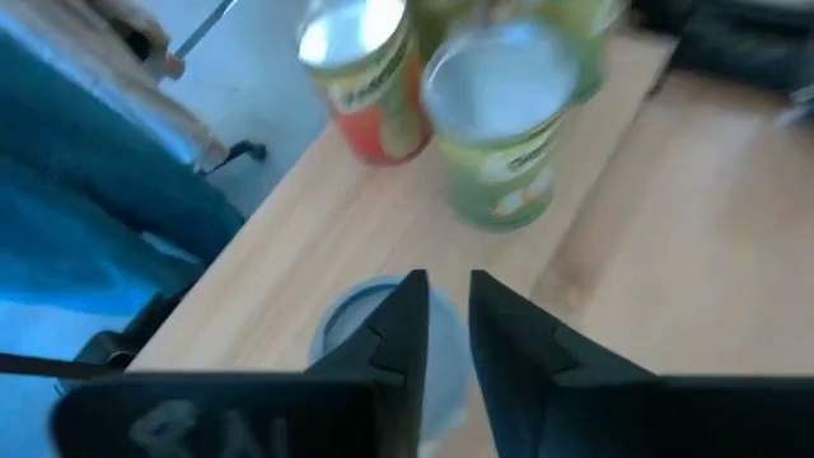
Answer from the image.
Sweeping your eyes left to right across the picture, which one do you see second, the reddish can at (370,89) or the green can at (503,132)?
The green can.
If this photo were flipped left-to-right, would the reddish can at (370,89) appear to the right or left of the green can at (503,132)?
Right.
